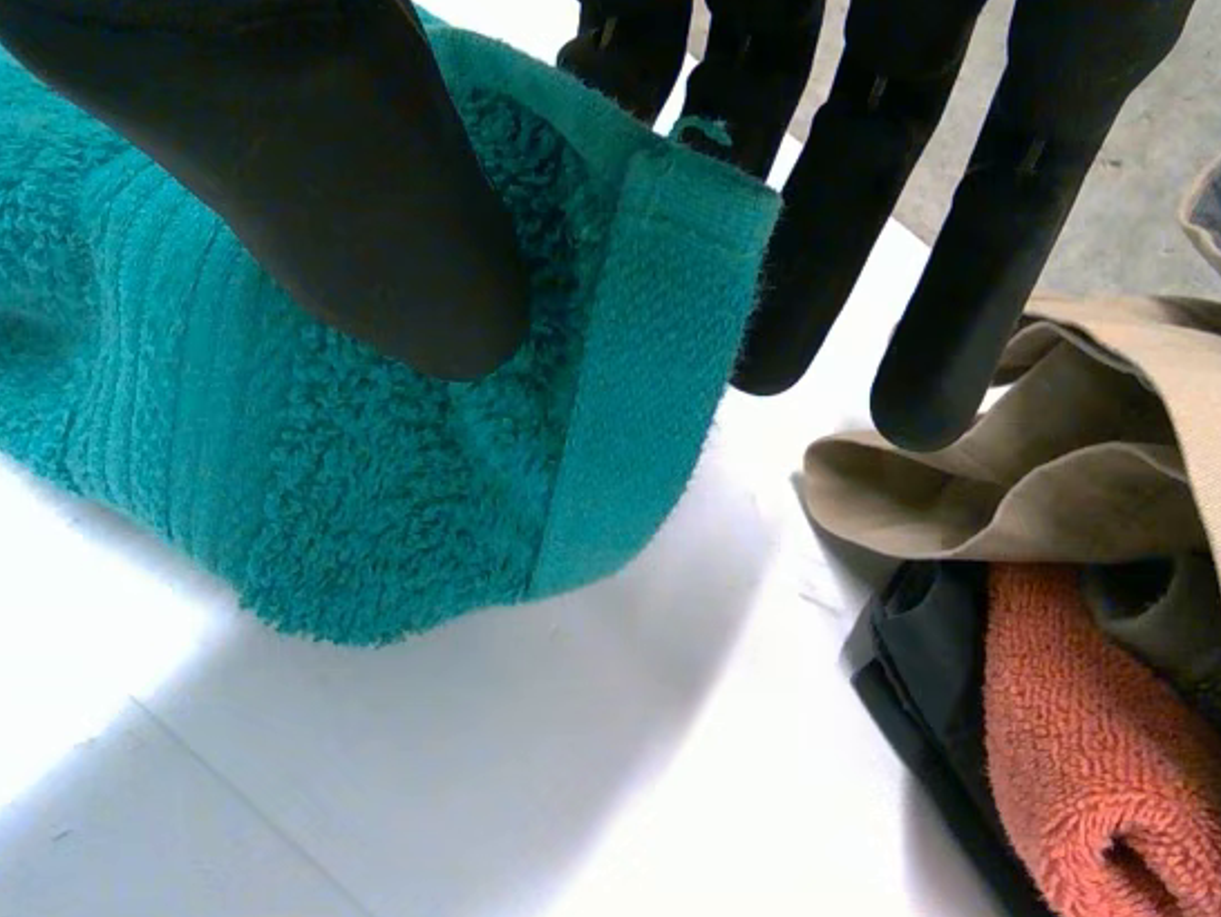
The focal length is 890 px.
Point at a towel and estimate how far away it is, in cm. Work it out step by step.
Pixel: (1110, 774)
Edge pixels: (995, 799), (1218, 740)
Apparent span = sqrt((1218 - 995)**2 + (799 - 740)**2) = 231 px
True span ~ 4.7 cm
Distance = focal length * true span / apparent span = 890 * 4.7 / 231 = 18.1 cm
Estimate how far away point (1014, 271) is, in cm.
11.9
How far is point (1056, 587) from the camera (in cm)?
23.0
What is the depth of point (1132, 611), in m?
0.21
